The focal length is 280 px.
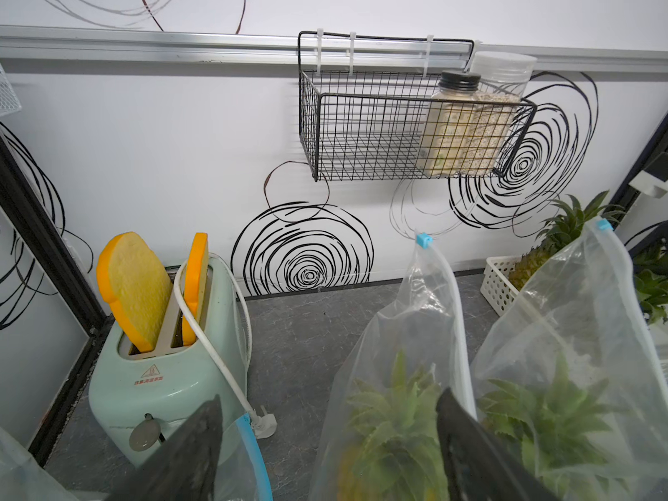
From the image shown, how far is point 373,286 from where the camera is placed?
0.634 metres

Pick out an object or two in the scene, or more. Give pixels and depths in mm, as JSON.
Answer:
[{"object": "green toaster", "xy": [172, 373], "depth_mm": 272}, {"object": "empty bag", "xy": [251, 451], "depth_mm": 295}]

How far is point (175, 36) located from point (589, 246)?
0.523 metres

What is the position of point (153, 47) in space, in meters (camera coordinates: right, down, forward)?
(-0.227, -0.238, 0.347)

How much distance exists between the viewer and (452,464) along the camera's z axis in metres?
0.083

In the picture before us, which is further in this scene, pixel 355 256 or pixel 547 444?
pixel 355 256

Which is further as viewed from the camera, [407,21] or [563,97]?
[563,97]

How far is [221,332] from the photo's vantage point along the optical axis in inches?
12.66

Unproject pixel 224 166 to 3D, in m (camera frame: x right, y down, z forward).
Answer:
(-0.183, -0.131, 0.463)

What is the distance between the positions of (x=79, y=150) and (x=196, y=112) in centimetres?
18.0

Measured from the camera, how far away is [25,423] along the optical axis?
0.393m

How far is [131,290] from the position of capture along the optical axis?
0.301 meters

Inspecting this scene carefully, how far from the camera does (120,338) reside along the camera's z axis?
303 mm

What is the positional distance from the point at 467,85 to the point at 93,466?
0.618m

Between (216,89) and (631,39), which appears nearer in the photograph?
(216,89)

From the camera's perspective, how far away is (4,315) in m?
0.379

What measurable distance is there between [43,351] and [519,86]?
75.6 cm

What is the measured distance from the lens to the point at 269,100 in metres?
0.425
